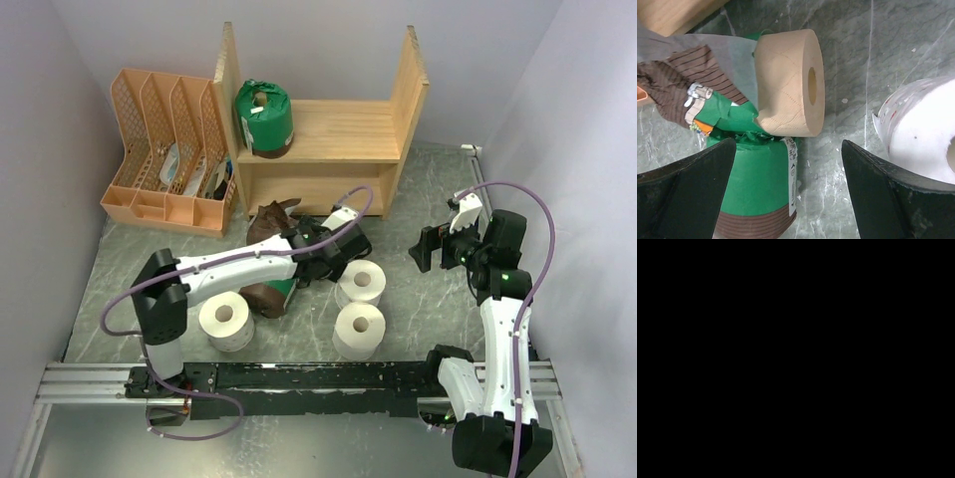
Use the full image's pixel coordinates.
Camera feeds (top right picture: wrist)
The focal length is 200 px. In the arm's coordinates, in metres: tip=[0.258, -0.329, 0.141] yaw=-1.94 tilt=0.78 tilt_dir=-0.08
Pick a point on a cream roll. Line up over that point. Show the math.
Cream roll: pixel (791, 82)
Going straight down, the gripper lands at: (811, 133)
Offset right in the image ≈ -0.012 m
Offset up in the image ≈ 0.049 m
Image right, in the arm's axes = (cos(yaw), sin(yaw)) = (cos(-1.94), sin(-1.94)) = (-0.361, -0.933)
Image up, in the arm's axes = (-sin(yaw), cos(yaw)) = (0.933, -0.361)
Move = offset right × image right + offset up × image up = -0.012 × (-0.361, -0.933) + 0.049 × (0.933, -0.361) = (0.050, -0.006) m
Goal = tip + move = (0.258, -0.329) + (0.050, -0.006) = (0.308, -0.335) m
Distance to move = √(0.050² + (-0.006)²) = 0.050 m
Lined up before the move (within 0.02 m)? 0.050 ≥ 0.02, so no
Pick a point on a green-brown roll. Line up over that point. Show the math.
Green-brown roll: pixel (756, 194)
Going straight down, the gripper lands at: (811, 133)
Offset right in the image ≈ -0.056 m
Offset up in the image ≈ -0.067 m
Image right, in the arm's axes = (cos(yaw), sin(yaw)) = (cos(-1.94), sin(-1.94)) = (-0.361, -0.933)
Image up, in the arm's axes = (-sin(yaw), cos(yaw)) = (0.933, -0.361)
Move = offset right × image right + offset up × image up = -0.056 × (-0.361, -0.933) + (-0.067) × (0.933, -0.361) = (-0.042, 0.076) m
Goal = tip + move = (0.258, -0.329) + (-0.042, 0.076) = (0.216, -0.253) m
Distance to move = √((-0.042)² + 0.076²) = 0.087 m
Lined up before the move (within 0.02 m)? 0.087 ≥ 0.02, so no
